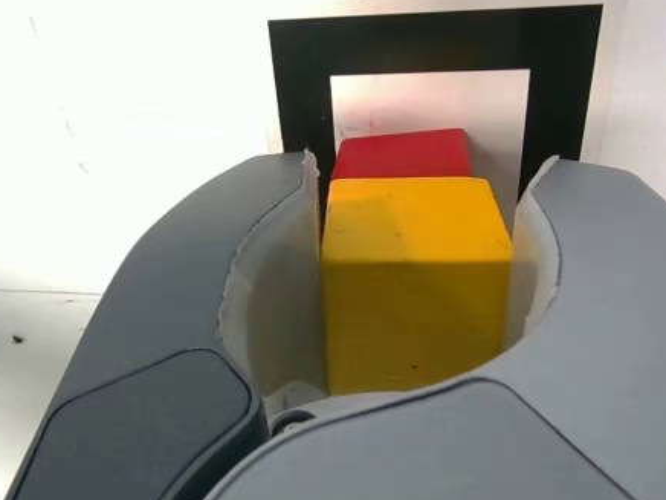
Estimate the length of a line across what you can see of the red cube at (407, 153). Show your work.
Real span ≈ 4.0 cm
Edges: (337, 155), (469, 152)
Apparent span = √((469 - 337)² + (155 - 152)²) = 132 px
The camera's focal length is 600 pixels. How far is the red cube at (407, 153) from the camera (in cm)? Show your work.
Distance from the camera = focal length · real span / apparent span = 600 · 4.0 / 132 = 18.2 cm
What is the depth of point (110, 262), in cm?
24.4
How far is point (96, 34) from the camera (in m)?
0.19
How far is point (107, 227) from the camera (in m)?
0.23
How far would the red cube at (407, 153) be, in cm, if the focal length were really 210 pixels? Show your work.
Distance from the camera = focal length · real span / apparent span = 210 · 4.0 / 132 = 6.4 cm
